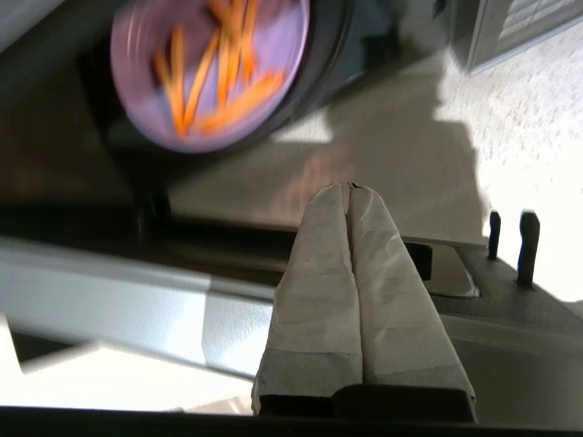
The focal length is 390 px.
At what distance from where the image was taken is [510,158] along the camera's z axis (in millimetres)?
347

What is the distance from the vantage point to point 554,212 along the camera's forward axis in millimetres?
336

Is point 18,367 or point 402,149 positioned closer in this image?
point 402,149

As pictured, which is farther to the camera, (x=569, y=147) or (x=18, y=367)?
(x=18, y=367)

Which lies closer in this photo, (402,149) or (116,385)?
(402,149)

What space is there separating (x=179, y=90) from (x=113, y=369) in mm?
361

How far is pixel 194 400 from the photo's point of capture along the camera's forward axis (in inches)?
18.29

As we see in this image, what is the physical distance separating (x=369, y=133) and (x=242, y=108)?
12.9 centimetres

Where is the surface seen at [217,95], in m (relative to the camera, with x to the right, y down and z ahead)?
(-0.069, -0.114, 0.366)

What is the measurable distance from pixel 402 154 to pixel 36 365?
0.565 metres

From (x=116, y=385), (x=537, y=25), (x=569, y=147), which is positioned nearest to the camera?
(x=537, y=25)

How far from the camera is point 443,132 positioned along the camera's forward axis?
1.202 ft

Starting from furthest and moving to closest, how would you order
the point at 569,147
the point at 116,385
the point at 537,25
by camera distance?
the point at 116,385
the point at 569,147
the point at 537,25

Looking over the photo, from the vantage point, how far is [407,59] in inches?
14.73

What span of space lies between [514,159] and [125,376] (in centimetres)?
50.8

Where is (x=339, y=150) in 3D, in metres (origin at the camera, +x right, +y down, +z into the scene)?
(0.050, -0.071, 0.403)

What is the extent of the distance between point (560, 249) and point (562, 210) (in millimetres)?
35

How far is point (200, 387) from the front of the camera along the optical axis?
461 mm

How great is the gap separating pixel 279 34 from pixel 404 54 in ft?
0.412

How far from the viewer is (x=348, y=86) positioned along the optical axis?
1.259 ft

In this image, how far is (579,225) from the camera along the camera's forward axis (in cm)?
33.0

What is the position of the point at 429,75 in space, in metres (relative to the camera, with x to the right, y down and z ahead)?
(0.132, -0.137, 0.368)

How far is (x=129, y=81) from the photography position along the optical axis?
0.390 m
